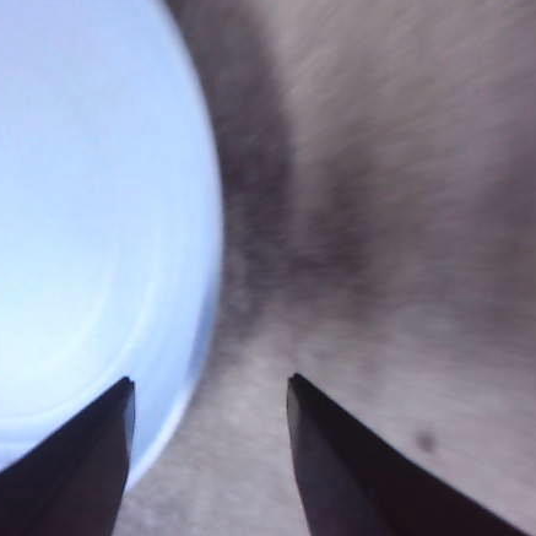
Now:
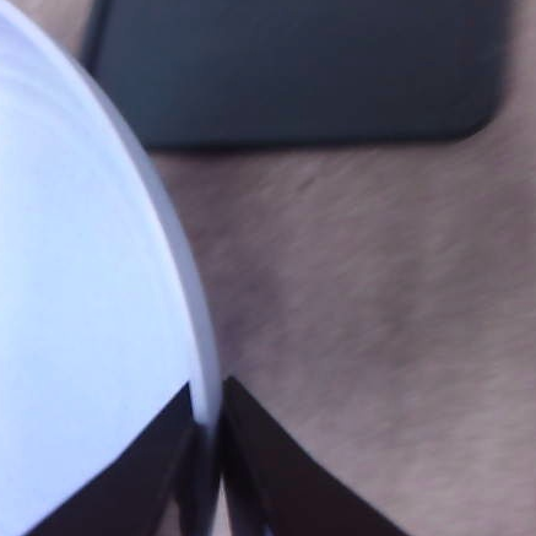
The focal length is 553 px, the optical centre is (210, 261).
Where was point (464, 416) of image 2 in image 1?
[319, 325]
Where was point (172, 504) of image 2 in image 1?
on the gripper
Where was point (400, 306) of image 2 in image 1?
[233, 157]
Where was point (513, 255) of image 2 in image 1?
[410, 63]
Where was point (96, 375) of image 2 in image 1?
out of view
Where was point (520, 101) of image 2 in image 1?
out of view
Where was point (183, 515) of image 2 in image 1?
on the gripper
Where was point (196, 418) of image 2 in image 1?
on the gripper
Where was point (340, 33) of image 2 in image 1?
out of view
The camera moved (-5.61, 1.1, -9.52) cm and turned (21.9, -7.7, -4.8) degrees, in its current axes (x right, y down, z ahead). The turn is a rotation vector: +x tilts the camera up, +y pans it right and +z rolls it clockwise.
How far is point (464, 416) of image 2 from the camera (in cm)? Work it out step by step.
Same point in image 1: (319, 325)
Lens distortion: small
Corrected for the turn = (319, 325) rotated by (-21.9, 7.7, 4.8) degrees = (404, 584)
Parallax in y = 584 − 416 = 168 px
Pixels from centre = 584 − 261 = 323 px
Depth = (focal length × move down − pixels from centre × move ahead) / parallax = (553 × 1.1 − 323 × (-9.52)) / 168 = (608.3 − (-3074.96)) / 168 = 3683.26 / 168 = 21.9 cm
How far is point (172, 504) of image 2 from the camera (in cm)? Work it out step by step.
Same point in image 1: it moves with the camera, so can't triangulate
Depth by eye ≈ 7.5 cm
